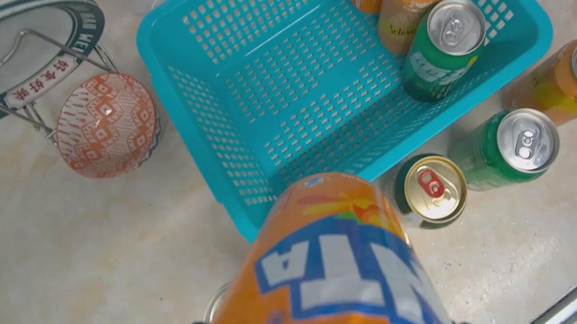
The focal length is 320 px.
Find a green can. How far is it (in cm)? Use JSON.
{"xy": [446, 48], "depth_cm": 30.2}
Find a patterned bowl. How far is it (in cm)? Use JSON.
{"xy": [107, 123], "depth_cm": 41.1}
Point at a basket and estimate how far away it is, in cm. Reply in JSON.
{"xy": [275, 74], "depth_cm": 42.5}
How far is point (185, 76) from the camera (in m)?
0.365
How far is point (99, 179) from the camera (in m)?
0.414
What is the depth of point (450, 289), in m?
0.371
